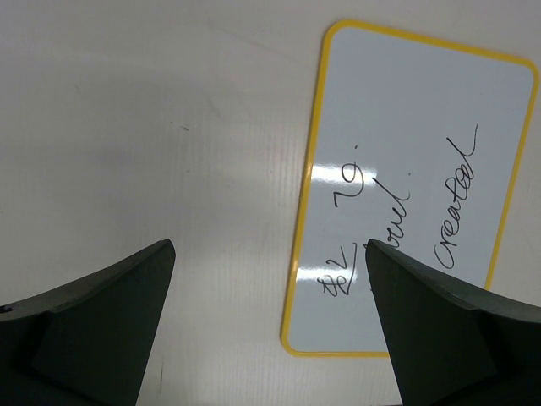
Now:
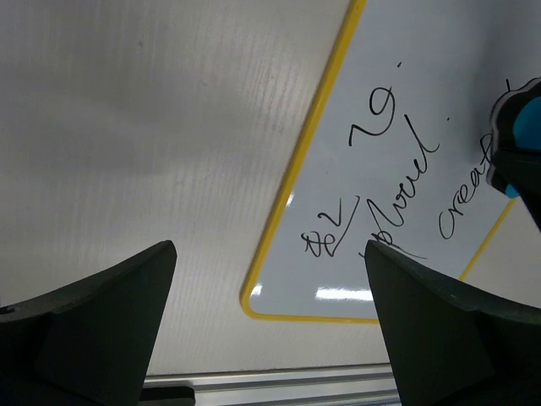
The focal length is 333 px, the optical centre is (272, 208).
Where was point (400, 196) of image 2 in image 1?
[391, 238]
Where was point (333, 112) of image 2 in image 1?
[317, 186]
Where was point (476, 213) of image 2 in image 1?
[469, 242]
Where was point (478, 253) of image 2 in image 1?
[489, 278]
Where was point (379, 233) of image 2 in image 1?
hidden
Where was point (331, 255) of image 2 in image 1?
[347, 293]
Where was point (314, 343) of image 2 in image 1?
[355, 381]
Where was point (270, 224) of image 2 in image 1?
[291, 274]
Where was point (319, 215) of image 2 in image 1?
[328, 261]
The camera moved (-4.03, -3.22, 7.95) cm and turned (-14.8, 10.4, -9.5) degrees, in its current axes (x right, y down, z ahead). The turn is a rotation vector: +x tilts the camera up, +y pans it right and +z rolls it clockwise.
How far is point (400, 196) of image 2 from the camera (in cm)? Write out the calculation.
Same point in image 1: (391, 238)
Lens distortion: small
With the camera's turn undone = (391, 238) rotated by (14.8, -10.4, 9.5) degrees = (327, 166)
Disparity in x = 327 - 400 = -73 px
Pixels from centre = 327 - 272 = 55 px
Depth = (focal length * move right - pixels from centre * move ahead) / disparity = (333 * (-4.03) - 55 * 7.95) / (-73) = (-1341.99 - 437.25) / (-73) = -1779.24 / (-73) = 24.4 cm
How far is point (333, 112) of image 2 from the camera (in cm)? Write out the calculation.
Same point in image 1: (317, 186)
Lens distortion: small
With the camera's turn undone = (317, 186) rotated by (14.8, -10.4, 9.5) degrees = (267, 100)
Disparity in x = 267 - 333 = -66 px
Pixels from centre = 267 - 272 = -5 px
Depth = (focal length * move right - pixels from centre * move ahead) / disparity = (333 * (-4.03) - (-5) * 7.95) / (-66) = (-1341.99 - (-39.75)) / (-66) = -1302.24 / (-66) = 19.7 cm
